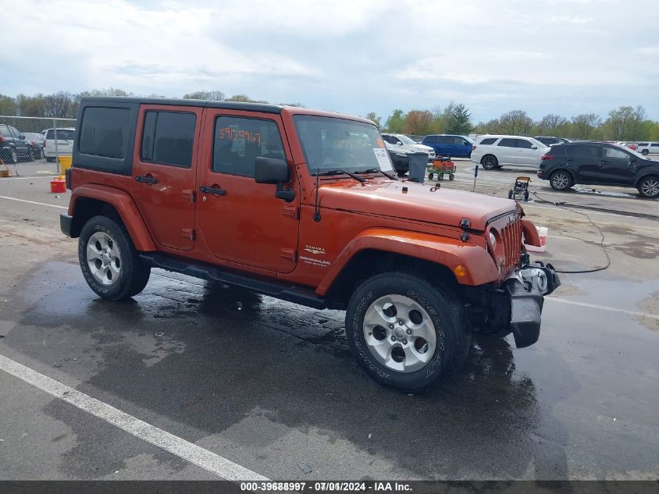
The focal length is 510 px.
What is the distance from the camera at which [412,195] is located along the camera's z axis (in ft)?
13.1

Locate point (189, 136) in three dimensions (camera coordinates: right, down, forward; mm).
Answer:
(-1287, -1011, 4704)

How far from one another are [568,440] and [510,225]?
171 centimetres

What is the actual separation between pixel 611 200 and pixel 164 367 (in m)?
16.3

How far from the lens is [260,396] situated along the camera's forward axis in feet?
12.1

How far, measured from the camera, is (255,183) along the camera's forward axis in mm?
4286

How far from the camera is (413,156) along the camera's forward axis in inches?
212

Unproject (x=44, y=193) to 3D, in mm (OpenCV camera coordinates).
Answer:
(-7465, -1414, 13443)

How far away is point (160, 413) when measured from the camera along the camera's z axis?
342 centimetres

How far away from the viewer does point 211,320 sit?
5.14 metres

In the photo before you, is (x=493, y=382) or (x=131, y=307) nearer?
(x=493, y=382)

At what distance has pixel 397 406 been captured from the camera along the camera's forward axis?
3613 millimetres

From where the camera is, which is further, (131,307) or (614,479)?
(131,307)

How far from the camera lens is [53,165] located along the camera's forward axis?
22.1 meters

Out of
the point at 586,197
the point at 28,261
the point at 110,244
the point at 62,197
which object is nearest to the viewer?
the point at 110,244

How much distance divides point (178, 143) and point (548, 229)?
8.47 meters

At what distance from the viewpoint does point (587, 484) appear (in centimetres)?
287

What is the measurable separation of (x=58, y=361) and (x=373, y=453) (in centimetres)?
265

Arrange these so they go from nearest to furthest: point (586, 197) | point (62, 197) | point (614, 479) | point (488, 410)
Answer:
point (614, 479)
point (488, 410)
point (62, 197)
point (586, 197)

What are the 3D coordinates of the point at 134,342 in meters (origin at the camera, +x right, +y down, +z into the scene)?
(-1.72, 0.84, 4.53)

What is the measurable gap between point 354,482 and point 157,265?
10.2ft

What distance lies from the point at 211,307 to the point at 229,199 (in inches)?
61.1

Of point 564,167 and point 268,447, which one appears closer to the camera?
point 268,447
